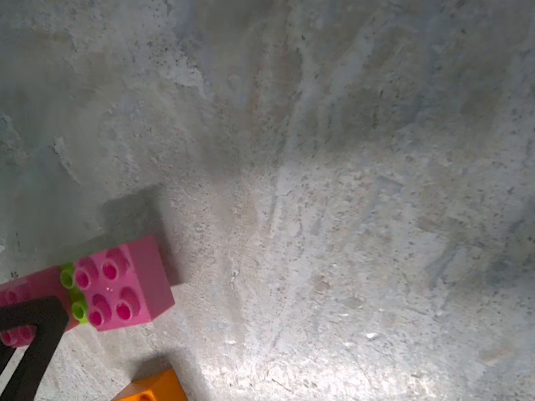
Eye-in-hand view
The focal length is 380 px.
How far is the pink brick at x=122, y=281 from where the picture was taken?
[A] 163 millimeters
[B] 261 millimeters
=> [A] 163 millimeters
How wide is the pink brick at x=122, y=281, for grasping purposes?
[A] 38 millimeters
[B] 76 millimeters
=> [A] 38 millimeters
